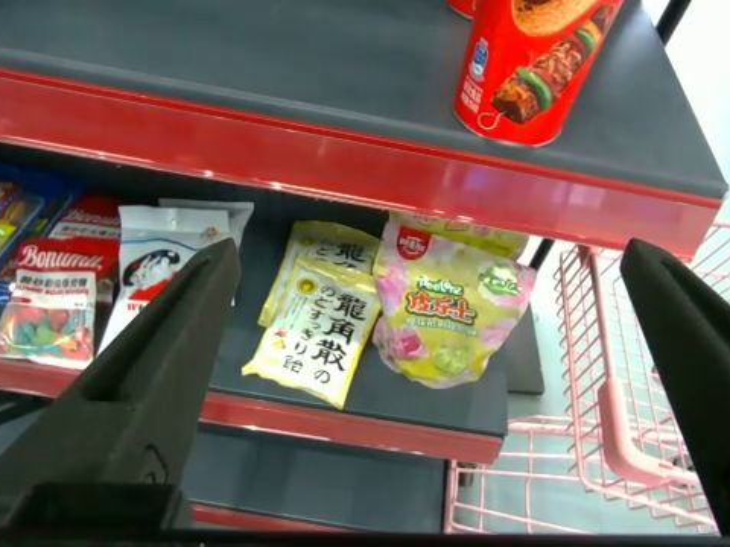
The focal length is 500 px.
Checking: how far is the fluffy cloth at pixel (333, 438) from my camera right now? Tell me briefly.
I can't find the fluffy cloth in this picture.
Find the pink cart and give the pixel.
(621, 432)
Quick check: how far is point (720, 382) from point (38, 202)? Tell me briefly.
Somewhere around 0.830 meters.
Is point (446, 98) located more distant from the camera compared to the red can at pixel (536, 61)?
yes
